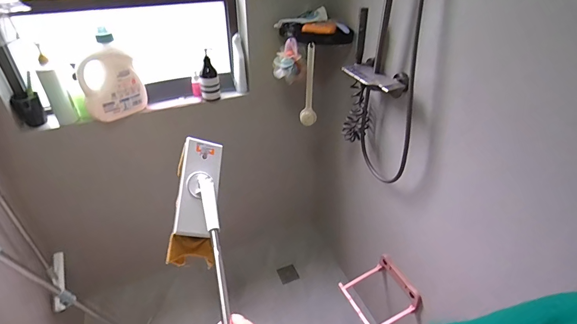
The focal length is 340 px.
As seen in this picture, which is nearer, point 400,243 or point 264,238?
point 400,243

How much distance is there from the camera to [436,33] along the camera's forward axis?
93.5cm

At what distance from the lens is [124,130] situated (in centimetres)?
145.8

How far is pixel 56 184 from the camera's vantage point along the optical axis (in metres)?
1.379

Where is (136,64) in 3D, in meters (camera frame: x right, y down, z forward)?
(-0.567, -0.363, 1.266)

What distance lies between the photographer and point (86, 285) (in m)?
1.529

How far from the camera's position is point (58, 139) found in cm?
132.0

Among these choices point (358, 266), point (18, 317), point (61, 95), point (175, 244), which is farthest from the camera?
point (358, 266)

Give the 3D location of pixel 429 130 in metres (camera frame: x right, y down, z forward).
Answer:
(0.441, -0.099, 1.065)

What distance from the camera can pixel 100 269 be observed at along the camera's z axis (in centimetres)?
155.0

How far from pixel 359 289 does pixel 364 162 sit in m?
0.733

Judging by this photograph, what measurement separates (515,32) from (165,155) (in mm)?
1365

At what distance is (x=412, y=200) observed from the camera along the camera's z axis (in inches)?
49.56

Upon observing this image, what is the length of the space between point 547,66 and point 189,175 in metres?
0.801

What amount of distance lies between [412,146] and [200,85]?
84.4 centimetres

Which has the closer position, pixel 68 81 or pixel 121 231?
pixel 68 81

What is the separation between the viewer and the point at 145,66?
1.280 m

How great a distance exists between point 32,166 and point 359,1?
1.349m

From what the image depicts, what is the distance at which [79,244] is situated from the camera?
1503 millimetres

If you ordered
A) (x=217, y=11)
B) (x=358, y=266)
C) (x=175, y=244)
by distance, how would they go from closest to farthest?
(x=175, y=244) < (x=217, y=11) < (x=358, y=266)

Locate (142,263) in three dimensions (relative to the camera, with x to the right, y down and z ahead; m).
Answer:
(-0.701, 0.486, 1.626)

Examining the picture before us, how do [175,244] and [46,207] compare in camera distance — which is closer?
[175,244]

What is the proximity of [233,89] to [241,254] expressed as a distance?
86.2 cm
